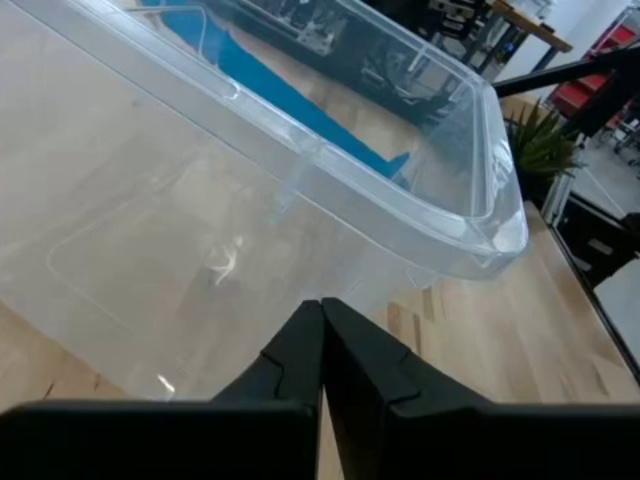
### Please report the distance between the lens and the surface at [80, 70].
That's 12.4 centimeters.

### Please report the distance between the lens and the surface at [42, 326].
That's 18.3 centimeters.

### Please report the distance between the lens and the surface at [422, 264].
That's 11.7 centimeters.

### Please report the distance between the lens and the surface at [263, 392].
That's 6.0 centimeters.

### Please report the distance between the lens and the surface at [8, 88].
That's 13.4 centimeters.

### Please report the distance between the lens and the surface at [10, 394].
That's 15.9 centimeters.

